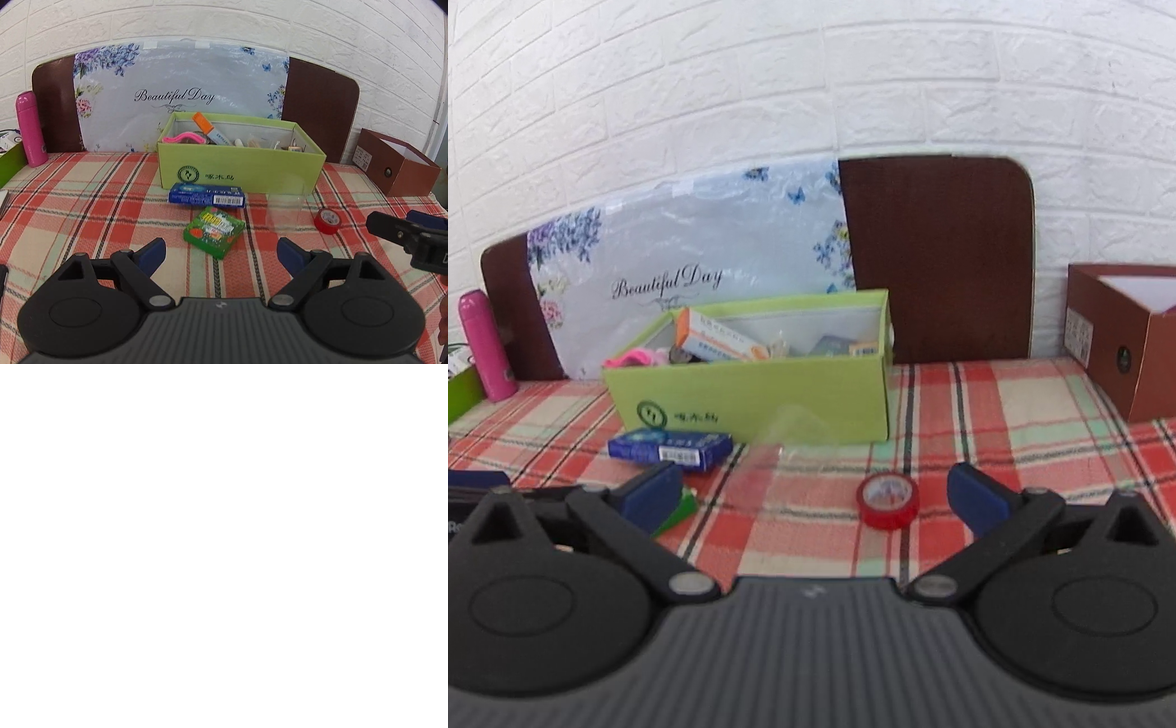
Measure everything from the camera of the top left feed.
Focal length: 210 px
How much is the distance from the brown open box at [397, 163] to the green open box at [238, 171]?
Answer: 0.38 meters
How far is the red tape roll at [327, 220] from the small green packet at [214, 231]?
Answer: 0.18 meters
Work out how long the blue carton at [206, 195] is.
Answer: 0.11 meters
